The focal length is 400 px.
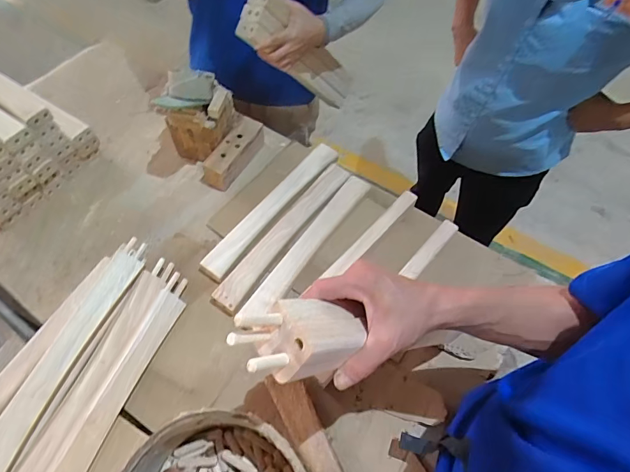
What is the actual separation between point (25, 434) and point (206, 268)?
339 millimetres

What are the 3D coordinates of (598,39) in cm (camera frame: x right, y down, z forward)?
(43.8, -30.8, 66.5)

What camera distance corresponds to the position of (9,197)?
2.209 feet

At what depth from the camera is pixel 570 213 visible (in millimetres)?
1808

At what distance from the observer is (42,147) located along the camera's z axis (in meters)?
0.679

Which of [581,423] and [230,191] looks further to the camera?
[230,191]

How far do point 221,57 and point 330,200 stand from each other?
0.380 metres

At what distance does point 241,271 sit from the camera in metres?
0.695

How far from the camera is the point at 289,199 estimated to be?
2.508 feet

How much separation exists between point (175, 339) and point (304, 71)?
1.893ft

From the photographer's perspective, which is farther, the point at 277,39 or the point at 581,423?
the point at 277,39

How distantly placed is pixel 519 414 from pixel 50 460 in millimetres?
556

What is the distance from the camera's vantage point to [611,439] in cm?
26.3

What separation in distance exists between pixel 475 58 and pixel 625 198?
130.9 cm

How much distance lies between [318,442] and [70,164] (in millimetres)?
686

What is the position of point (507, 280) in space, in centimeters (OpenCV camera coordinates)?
(34.1, 8.1, 74.9)

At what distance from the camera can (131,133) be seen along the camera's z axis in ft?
2.780

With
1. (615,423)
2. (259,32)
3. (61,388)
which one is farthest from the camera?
(259,32)

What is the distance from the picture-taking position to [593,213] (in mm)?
1795

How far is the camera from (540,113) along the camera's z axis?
0.813 meters

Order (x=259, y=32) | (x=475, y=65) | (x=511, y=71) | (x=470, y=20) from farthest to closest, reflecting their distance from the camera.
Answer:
(x=470, y=20)
(x=475, y=65)
(x=511, y=71)
(x=259, y=32)

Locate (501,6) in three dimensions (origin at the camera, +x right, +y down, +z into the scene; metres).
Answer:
(0.354, -0.442, 0.802)

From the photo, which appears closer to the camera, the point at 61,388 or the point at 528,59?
the point at 61,388
